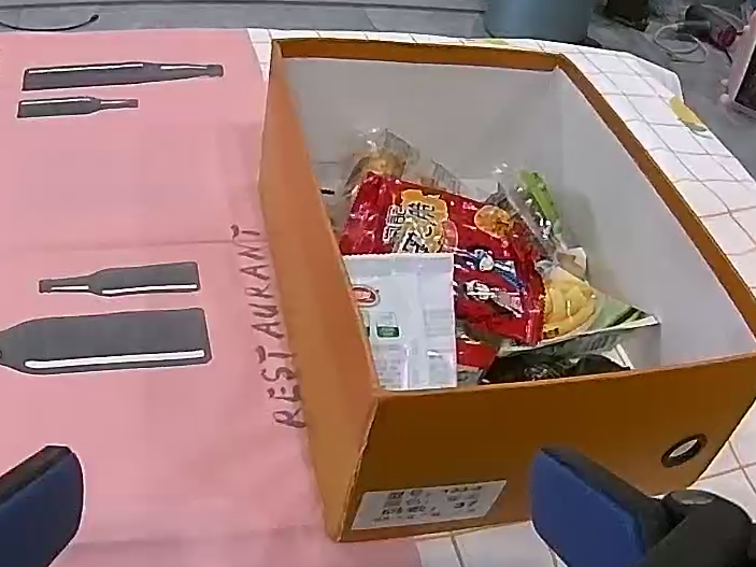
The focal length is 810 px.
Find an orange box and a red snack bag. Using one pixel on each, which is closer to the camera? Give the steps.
Orange box: at (399, 462), depth ~ 31.7 cm
Red snack bag: at (394, 214), depth ~ 44.7 cm
Comparison: 31.7 < 44.7
Closer: orange box
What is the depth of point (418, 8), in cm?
179.4
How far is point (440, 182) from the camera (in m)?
0.53
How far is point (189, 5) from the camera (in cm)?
169.4
